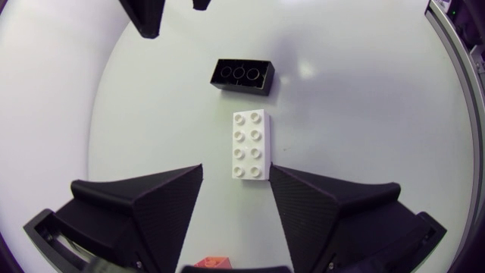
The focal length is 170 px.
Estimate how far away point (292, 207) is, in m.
0.085
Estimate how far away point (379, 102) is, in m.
0.121
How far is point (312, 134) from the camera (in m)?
0.148
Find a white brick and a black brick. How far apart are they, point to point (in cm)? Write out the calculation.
White brick: at (250, 144), depth ≈ 16.5 cm
Black brick: at (242, 76), depth ≈ 17.1 cm
Difference in the image plane ≈ 6.9 cm
Depth difference = 17.1 − 16.5 = 0.6 cm
Straight-line distance = √(difference in the image plane² + depth difference²) = √(6.9² + 0.6²) = 6.9 cm
